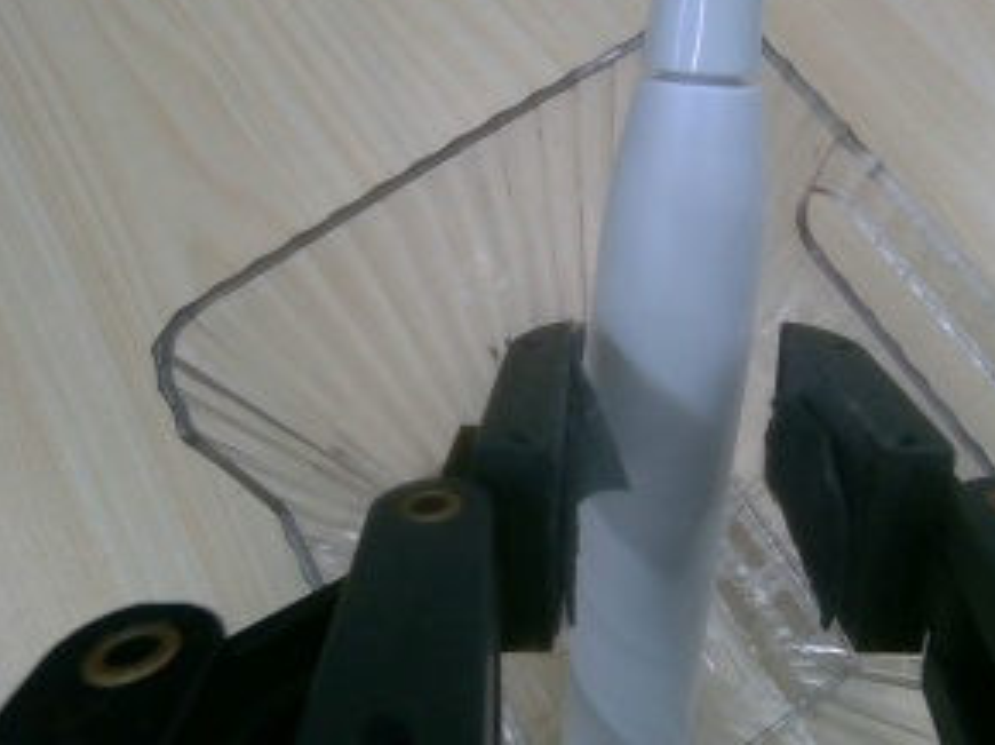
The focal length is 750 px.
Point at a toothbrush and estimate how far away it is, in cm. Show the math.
Location: (674, 307)
Edges: (590, 323), (750, 342)
Apparent size = √((750 − 590)² + (342 − 323)²) = 161 px
Real size ≈ 1.9 cm
Depth = focal length × real size ÷ apparent size = 750 × 1.9 ÷ 161 = 8.9 cm
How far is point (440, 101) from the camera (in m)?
0.236
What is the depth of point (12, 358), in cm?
19.8
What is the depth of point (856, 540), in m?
0.076
